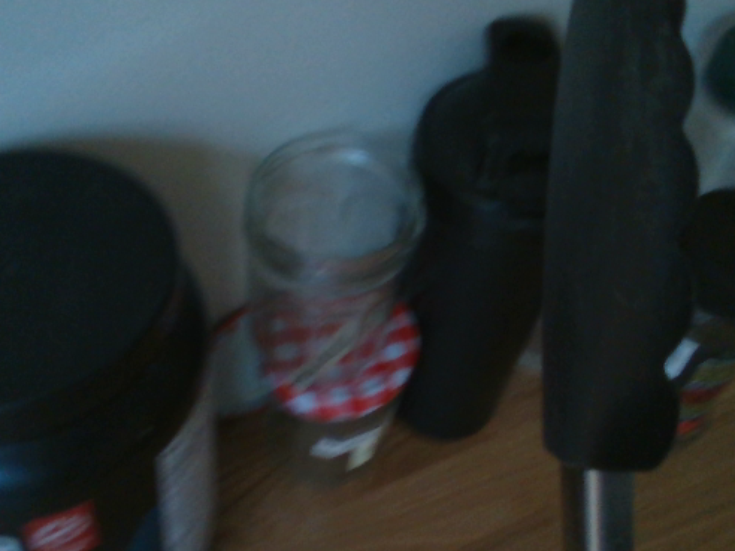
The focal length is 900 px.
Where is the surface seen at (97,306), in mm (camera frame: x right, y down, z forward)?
(-85, 10, 285)

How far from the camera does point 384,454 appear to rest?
0.524 m

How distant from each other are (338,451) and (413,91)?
184 millimetres

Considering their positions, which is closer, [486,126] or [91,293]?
[91,293]

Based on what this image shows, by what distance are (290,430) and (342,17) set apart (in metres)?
0.205

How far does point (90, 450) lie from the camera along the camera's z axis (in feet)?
0.959

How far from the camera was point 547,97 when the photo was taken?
379 mm

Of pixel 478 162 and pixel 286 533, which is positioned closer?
pixel 478 162

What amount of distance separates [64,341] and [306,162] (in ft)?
0.477

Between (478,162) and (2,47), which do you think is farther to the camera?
(478,162)

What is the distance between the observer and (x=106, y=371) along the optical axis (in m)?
0.276

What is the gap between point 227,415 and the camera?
52.6cm

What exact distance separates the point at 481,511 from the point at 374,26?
278mm

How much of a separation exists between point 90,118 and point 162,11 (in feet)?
0.165

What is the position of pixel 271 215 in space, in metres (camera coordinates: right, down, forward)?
(-0.040, -0.025, 0.371)

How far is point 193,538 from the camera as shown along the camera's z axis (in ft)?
1.304

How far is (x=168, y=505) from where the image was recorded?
1.160ft

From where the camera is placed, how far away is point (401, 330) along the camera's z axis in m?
0.440

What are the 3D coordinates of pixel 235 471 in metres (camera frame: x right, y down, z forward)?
(-0.074, 0.110, 0.507)

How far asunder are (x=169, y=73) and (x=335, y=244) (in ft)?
0.304

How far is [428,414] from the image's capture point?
50.7 centimetres

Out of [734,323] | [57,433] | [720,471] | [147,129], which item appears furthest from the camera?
[720,471]

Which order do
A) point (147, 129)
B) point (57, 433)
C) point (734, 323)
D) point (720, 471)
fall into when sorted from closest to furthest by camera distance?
point (57, 433)
point (147, 129)
point (734, 323)
point (720, 471)
